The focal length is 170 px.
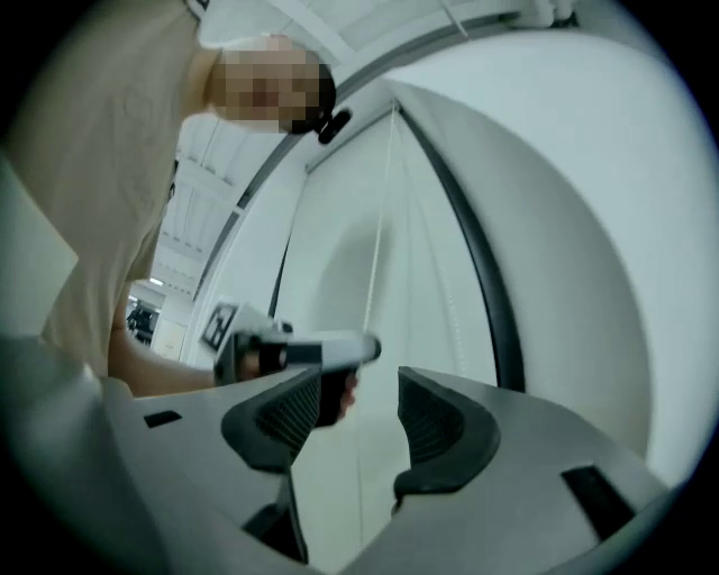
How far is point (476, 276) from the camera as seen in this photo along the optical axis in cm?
25.9

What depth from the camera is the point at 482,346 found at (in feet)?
0.72

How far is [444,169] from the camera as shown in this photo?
1.171 ft

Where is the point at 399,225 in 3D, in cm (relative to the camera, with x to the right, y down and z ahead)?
(10.5, -14.9, 39.7)

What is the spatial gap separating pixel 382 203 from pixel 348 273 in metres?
0.23

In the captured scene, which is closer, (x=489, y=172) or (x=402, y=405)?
(x=402, y=405)

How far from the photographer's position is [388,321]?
0.34 m

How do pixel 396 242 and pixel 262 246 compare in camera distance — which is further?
pixel 262 246

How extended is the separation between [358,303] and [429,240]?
211 mm

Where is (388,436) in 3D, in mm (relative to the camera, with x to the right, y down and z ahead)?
(58, 276, 249)

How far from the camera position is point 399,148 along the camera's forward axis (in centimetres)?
50.8

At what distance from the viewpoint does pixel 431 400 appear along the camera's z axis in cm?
6.8

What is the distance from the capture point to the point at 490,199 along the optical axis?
0.881ft

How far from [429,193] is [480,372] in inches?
15.55

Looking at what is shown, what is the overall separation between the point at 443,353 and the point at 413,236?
0.815 feet

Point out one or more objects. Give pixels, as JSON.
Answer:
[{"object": "chain", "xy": [376, 248]}]

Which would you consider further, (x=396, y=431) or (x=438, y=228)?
(x=438, y=228)

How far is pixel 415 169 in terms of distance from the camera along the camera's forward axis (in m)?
0.43
